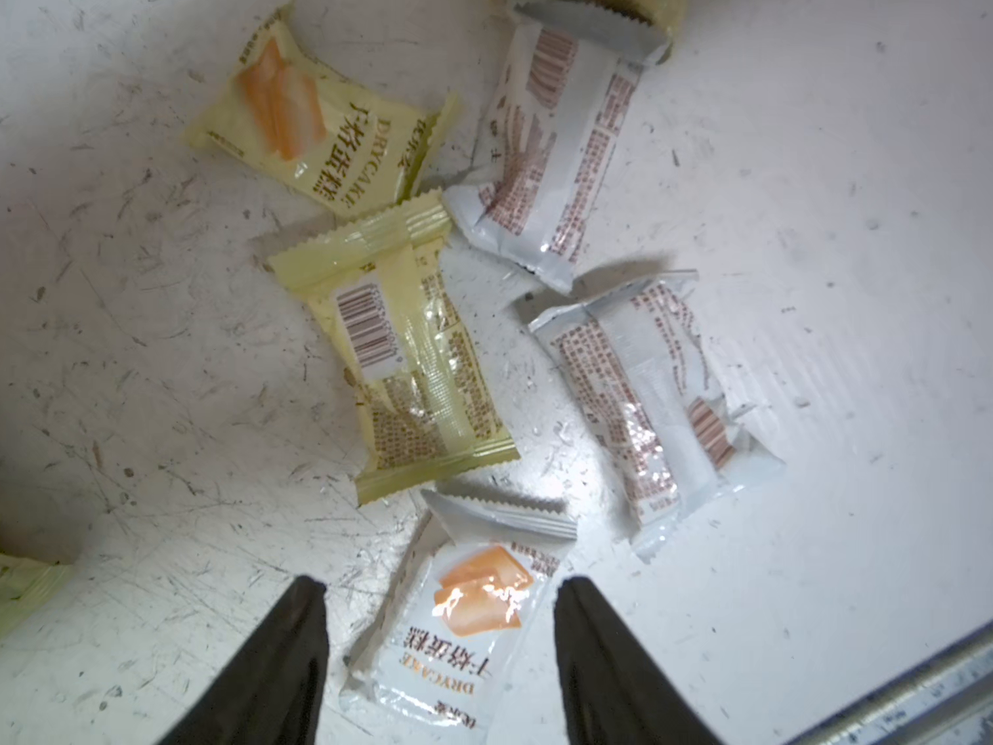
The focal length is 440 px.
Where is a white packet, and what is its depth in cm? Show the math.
Pixel: (619, 341)
Opposite edges: (608, 292), (706, 500)
Apparent size = sqrt((706 - 608)**2 + (500 - 292)**2) = 230 px
Actual size ~ 6.9 cm
Depth = focal length * actual size / apparent size = 440 * 6.9 / 230 = 13.2 cm
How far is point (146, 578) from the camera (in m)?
0.158
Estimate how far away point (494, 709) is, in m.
0.151
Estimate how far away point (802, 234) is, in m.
0.152
